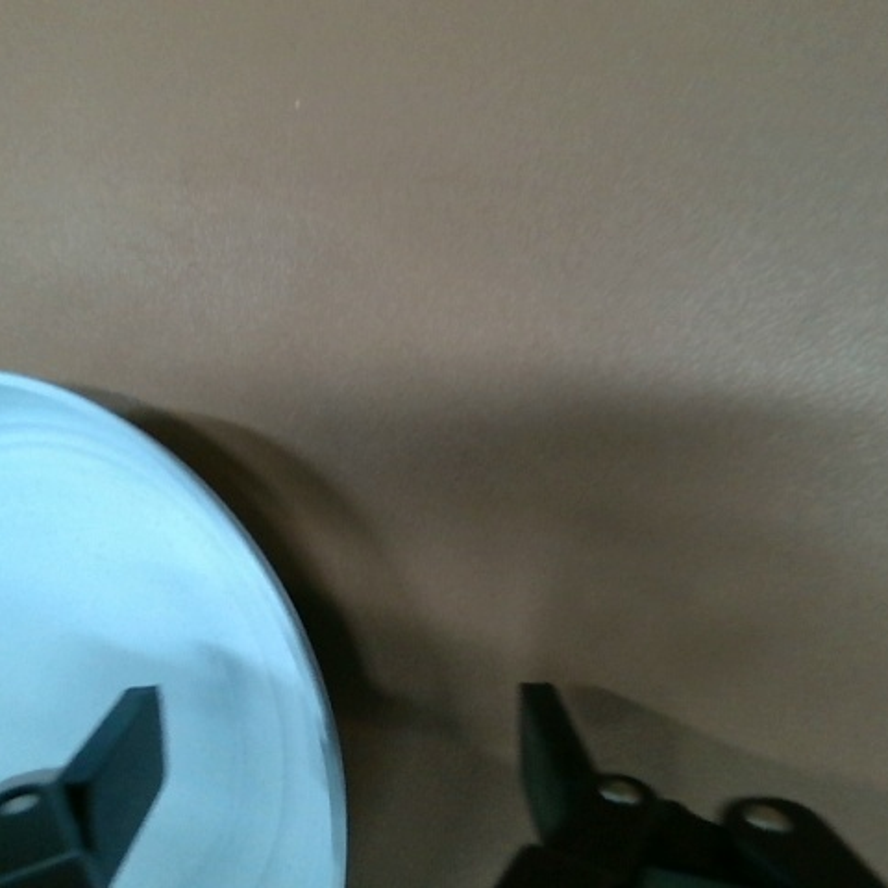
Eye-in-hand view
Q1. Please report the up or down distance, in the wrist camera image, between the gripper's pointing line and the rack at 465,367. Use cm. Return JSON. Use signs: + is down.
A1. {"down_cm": null}

